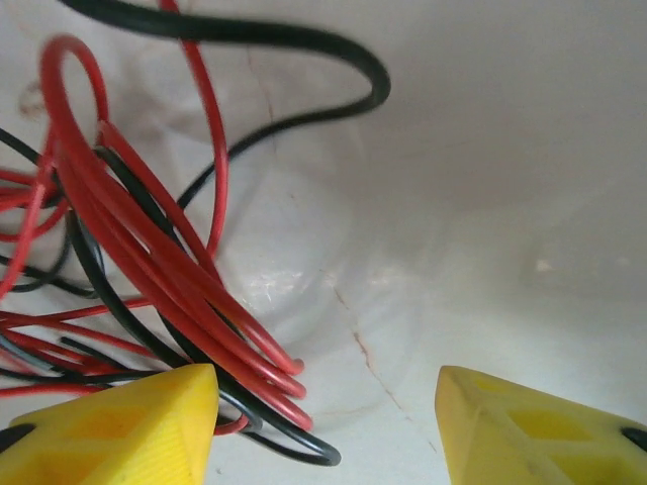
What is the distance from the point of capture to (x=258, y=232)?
4.78 inches

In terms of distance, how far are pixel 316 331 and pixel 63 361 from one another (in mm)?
113

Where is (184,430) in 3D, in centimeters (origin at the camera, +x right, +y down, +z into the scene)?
(-2.6, 3.6, 7.6)

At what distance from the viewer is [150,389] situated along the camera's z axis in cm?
7.7

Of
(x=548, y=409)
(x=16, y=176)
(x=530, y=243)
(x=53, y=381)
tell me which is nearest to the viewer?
(x=548, y=409)

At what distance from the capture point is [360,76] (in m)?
0.097

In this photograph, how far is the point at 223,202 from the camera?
117 mm

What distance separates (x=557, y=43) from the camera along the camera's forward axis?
83 mm

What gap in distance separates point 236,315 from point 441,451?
89 millimetres

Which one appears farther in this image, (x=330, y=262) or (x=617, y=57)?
(x=330, y=262)

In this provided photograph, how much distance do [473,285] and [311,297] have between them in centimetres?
4.8

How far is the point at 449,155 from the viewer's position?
0.097 m

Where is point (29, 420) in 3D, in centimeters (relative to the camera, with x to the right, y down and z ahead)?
(-4.9, 3.0, 6.6)

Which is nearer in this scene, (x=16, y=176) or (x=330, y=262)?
(x=330, y=262)

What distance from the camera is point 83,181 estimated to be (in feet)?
0.266

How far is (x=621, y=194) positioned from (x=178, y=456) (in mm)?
109

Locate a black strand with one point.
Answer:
(303, 45)

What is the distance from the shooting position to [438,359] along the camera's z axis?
120 mm
